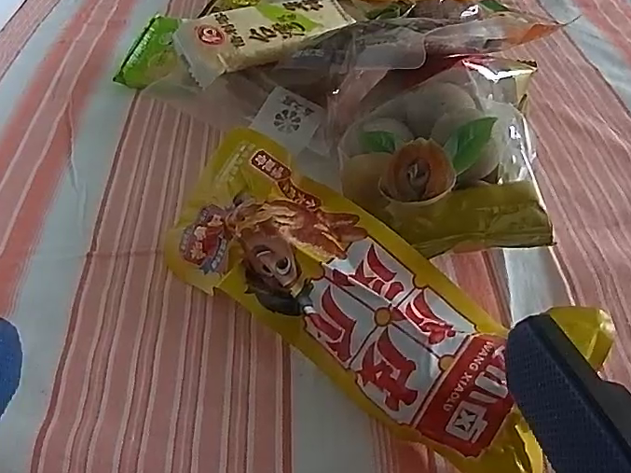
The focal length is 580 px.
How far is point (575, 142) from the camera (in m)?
0.261
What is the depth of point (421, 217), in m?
0.188
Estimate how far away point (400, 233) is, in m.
0.191
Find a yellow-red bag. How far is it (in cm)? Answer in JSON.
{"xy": [316, 268], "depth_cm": 18.4}
